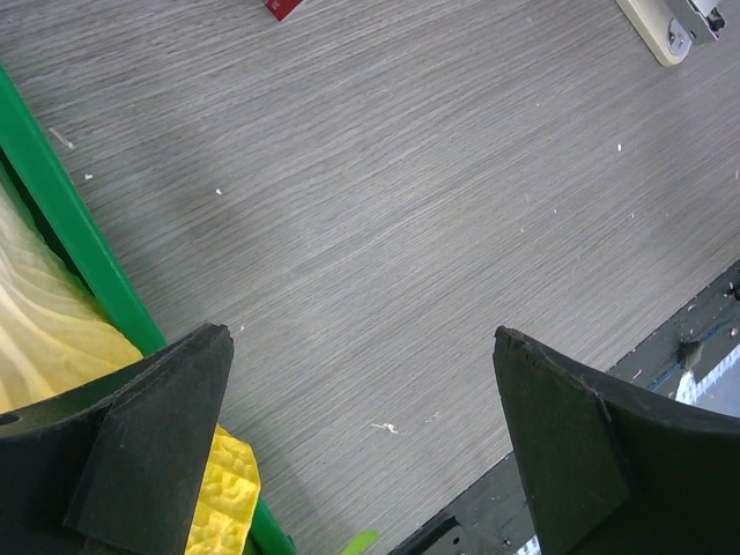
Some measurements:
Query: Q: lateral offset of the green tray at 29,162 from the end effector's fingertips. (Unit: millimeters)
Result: Left: 102 mm.
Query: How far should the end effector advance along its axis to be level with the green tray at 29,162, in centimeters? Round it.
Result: 4 cm.
